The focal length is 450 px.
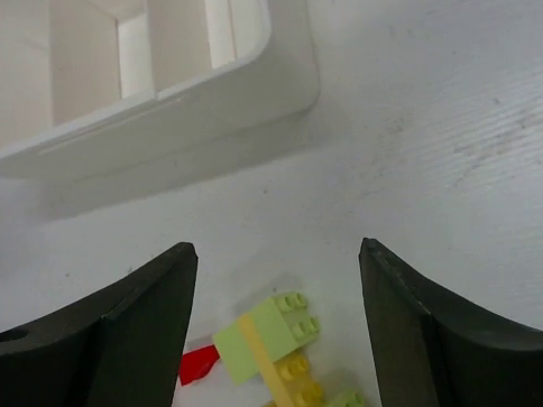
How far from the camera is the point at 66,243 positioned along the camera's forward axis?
1.232ft

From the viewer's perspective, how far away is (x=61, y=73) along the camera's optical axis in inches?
11.88

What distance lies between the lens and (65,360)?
0.068 meters

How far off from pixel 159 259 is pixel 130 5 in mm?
287

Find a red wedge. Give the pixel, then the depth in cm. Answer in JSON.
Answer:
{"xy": [196, 366], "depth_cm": 28.5}

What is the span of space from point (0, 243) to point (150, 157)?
197mm

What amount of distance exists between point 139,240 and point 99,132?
4.27 inches

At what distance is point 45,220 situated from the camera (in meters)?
0.391

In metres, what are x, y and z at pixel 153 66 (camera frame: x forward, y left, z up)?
(0.252, 0.067, 0.078)

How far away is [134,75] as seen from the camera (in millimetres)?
348

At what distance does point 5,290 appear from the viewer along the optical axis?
0.409m

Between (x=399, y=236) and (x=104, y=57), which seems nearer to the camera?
(x=399, y=236)

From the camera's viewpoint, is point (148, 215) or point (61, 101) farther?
point (148, 215)

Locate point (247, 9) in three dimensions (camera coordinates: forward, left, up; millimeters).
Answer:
(304, 17, 135)

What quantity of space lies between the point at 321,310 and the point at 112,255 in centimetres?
17.6

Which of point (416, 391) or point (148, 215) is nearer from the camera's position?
point (416, 391)

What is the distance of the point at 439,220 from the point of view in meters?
0.236

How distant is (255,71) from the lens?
0.673ft
